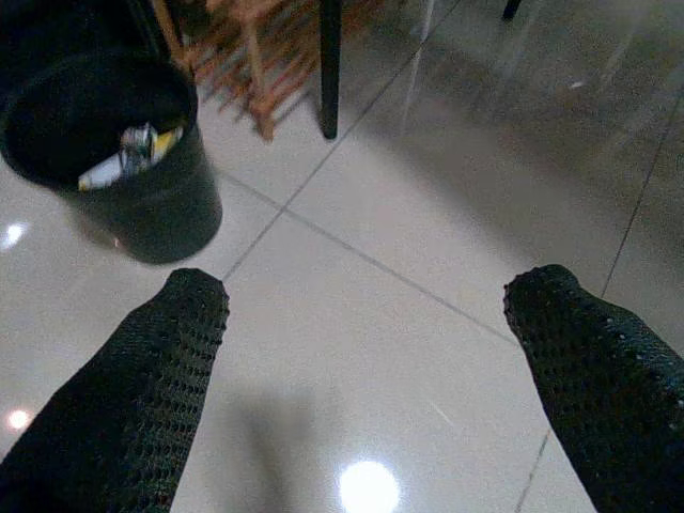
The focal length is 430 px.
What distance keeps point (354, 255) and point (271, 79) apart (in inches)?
16.23

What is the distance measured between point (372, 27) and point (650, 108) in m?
0.634

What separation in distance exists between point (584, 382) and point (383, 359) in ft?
2.095

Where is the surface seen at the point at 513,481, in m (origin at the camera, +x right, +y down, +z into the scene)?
(0.239, 0.329, 0.612)

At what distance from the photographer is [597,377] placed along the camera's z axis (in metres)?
0.070

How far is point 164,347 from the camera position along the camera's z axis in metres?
0.070

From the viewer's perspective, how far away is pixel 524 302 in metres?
0.093

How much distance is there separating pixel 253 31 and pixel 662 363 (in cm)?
72.3

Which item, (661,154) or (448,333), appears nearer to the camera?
(448,333)

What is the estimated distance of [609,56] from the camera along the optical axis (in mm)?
989

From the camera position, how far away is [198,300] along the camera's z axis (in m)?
0.087

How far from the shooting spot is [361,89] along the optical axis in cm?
94.4

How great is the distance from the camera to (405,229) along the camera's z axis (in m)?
0.803

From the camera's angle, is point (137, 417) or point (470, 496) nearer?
point (137, 417)

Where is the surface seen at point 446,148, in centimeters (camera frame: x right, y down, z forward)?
(20.6, -20.4, 88.2)

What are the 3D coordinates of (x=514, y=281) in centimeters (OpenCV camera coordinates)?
(3.9, 0.8, 10.0)

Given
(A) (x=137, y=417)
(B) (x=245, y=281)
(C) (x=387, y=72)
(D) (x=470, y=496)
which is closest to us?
(A) (x=137, y=417)

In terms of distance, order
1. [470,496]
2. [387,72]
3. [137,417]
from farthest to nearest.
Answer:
[387,72] > [470,496] > [137,417]

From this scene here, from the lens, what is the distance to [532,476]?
2.020 ft

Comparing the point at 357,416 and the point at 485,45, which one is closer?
the point at 357,416

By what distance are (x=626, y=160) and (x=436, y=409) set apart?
2.086 feet

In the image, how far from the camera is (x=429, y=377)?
2.235 feet

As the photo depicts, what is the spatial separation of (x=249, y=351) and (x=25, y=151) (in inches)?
16.58
